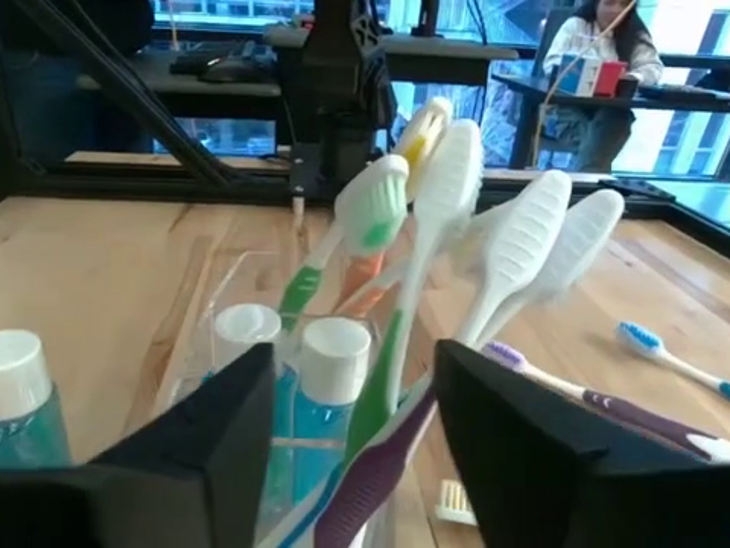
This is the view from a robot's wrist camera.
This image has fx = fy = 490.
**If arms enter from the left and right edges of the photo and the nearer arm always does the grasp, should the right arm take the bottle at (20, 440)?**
No.

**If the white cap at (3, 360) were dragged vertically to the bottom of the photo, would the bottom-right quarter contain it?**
No.

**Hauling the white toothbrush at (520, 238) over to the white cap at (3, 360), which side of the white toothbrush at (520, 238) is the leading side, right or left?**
Left.

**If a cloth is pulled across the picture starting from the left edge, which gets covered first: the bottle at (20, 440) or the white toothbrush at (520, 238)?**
The bottle.

